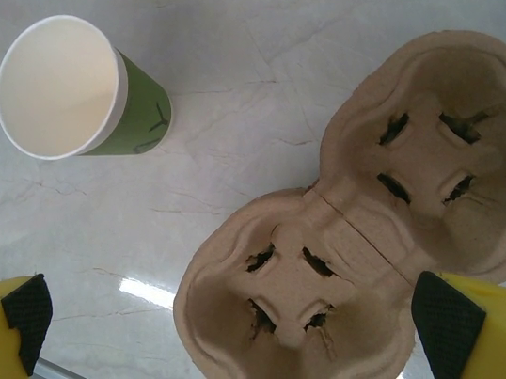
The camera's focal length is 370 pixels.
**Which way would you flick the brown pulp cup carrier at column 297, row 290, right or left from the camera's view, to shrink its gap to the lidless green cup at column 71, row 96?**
left

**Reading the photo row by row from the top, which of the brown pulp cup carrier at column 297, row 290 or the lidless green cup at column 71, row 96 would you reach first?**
the lidless green cup

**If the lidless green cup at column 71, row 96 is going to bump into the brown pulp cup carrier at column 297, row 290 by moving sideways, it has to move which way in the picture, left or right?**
right

